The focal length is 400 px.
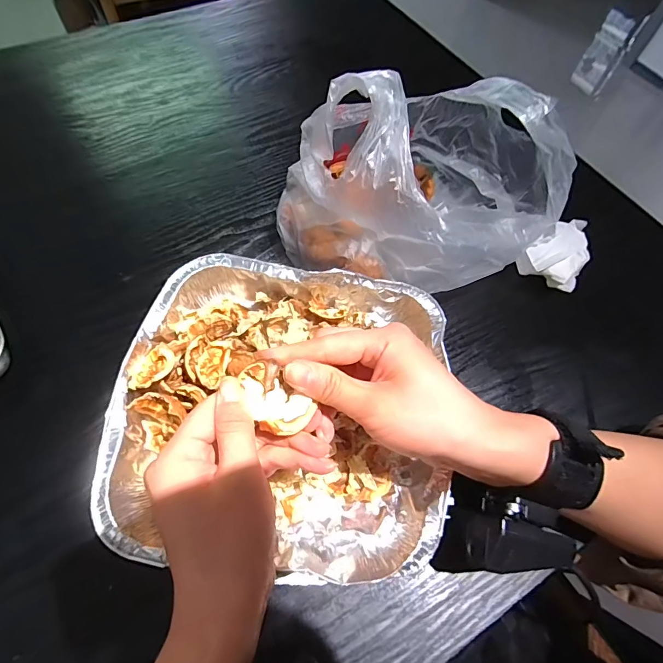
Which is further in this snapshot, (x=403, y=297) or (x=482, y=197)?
(x=482, y=197)

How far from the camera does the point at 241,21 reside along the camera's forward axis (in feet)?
1.839

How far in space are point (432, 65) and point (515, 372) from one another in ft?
1.625

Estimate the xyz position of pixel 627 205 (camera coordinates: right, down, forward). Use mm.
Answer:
(326, -138, 436)

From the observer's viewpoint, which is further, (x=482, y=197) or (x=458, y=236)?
(x=482, y=197)

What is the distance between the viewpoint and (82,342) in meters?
0.335

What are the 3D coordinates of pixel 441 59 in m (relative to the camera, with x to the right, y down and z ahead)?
(0.160, -0.395, 0.574)

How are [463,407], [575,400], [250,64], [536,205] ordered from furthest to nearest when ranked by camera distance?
[250,64] → [536,205] → [575,400] → [463,407]

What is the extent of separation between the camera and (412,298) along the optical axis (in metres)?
0.318

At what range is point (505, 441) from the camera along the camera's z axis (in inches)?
8.37

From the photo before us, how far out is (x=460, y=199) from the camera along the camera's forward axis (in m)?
0.406

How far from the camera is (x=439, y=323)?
0.991 ft

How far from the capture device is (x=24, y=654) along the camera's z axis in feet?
0.772

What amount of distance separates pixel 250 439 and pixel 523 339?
26.2cm

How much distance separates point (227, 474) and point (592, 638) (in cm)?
53.7

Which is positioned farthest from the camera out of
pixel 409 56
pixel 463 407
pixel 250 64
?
pixel 409 56

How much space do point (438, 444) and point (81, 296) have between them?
32.4 cm

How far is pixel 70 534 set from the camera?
26.6 cm

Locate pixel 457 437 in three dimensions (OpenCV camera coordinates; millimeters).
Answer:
(66, 56, 207)

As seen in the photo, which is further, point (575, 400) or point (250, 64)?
point (250, 64)

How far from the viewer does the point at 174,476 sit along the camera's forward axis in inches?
7.48

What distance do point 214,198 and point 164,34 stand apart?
313 mm

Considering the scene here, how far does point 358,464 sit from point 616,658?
0.453m
